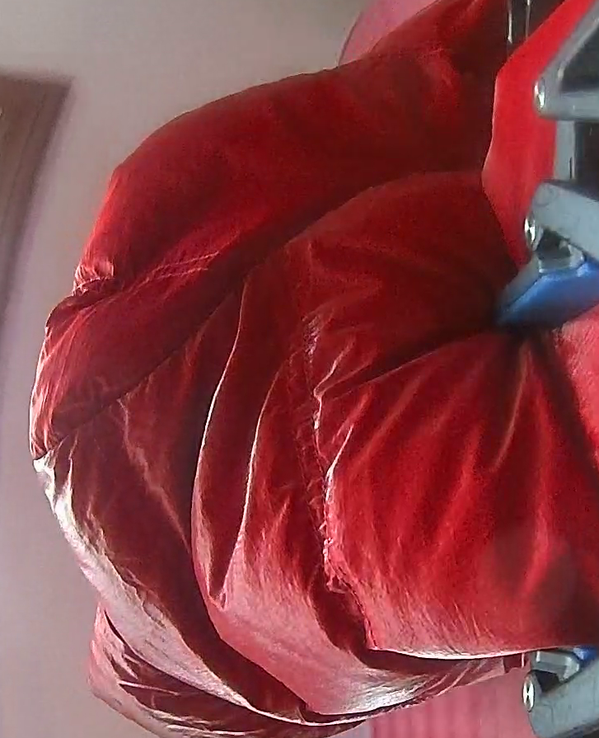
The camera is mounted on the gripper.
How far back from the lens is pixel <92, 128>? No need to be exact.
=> about 25 inches
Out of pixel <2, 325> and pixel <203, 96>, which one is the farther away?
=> pixel <203, 96>
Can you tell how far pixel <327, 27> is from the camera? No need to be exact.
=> about 32 inches
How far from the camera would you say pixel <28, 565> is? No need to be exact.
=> about 19 inches
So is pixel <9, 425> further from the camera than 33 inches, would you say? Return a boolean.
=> false
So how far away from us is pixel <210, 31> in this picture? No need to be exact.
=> about 29 inches
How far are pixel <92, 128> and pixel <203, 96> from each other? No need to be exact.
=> about 6 inches
